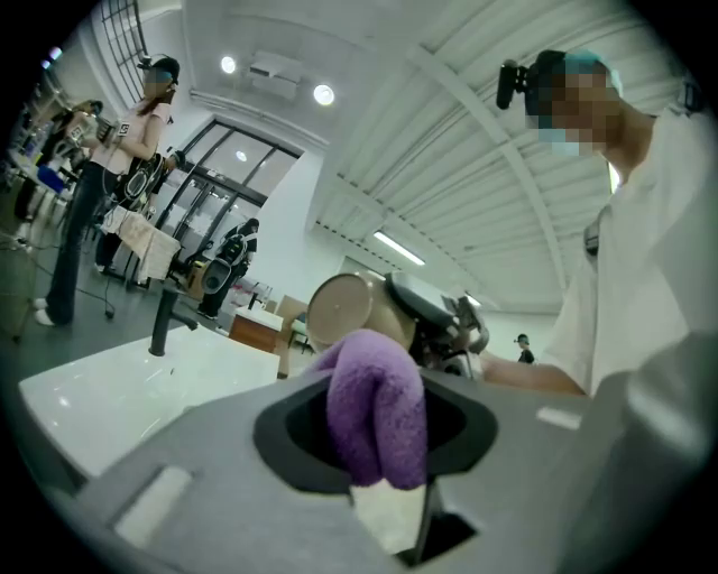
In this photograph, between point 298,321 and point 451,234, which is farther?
point 298,321

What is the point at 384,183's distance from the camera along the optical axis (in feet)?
7.262

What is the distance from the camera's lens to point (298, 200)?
151.87 inches

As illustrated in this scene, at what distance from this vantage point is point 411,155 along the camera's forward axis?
1640 mm

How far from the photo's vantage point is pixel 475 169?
146.4cm

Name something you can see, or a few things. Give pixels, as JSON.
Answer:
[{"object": "cloth", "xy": [376, 409]}]

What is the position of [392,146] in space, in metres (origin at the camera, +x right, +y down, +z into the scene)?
(0.279, -1.583, 1.619)

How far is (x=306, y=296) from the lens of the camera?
13.121 feet

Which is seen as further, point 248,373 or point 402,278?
point 248,373

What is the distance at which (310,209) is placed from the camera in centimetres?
309.4

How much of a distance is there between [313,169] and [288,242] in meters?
2.172

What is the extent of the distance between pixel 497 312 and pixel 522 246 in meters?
3.267

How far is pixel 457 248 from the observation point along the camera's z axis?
3.056m

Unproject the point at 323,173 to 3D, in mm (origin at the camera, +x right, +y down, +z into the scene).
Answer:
(-609, -1531, 2054)

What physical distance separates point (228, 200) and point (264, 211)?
108.2 cm

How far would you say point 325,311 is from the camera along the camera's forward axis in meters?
0.141

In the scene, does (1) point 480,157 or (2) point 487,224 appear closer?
(1) point 480,157

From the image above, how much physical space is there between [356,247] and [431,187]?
9.446 ft
